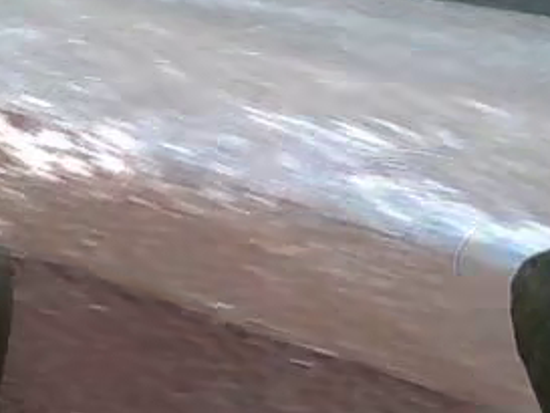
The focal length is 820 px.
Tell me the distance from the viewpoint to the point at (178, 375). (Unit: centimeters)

Around 36.7cm.

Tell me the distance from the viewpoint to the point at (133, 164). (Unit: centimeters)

Around 33.0cm.

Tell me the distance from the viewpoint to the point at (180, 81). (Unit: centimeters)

Around 35.2cm.

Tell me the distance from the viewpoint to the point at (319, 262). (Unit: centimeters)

Around 30.8cm.

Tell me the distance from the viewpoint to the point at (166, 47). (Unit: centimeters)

Around 37.8cm.

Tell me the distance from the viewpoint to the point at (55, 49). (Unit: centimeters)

Around 38.4cm.

